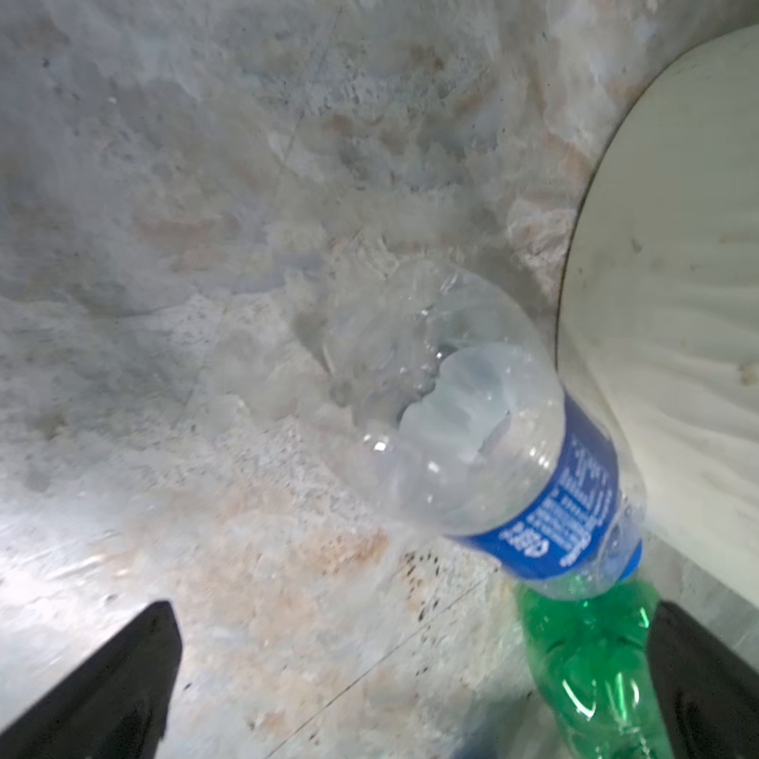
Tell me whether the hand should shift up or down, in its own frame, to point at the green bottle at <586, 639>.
Shift down.
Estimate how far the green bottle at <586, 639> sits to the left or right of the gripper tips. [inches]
Just about 2.7 inches right.
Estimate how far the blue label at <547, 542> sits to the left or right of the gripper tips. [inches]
Just about 1.5 inches right.
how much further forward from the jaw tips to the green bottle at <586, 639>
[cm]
6.1 centimetres ahead.
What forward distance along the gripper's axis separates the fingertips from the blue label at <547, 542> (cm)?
I'd say 3.4 centimetres.
